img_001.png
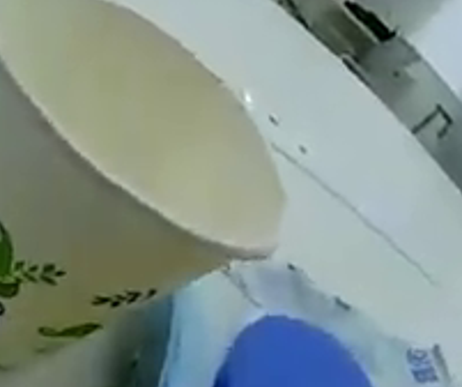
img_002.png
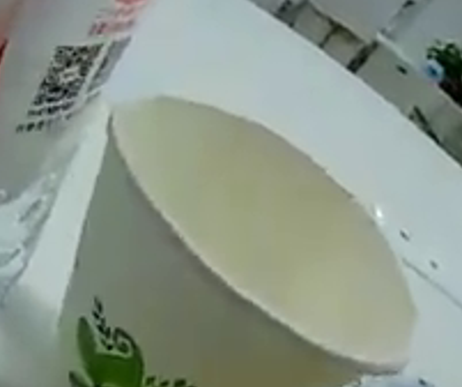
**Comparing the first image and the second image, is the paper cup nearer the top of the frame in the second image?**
No

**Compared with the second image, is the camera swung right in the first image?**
Yes

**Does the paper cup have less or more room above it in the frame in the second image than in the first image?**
More

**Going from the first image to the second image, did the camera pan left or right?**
Left

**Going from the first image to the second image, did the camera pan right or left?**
Left

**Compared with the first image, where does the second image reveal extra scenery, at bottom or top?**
Top

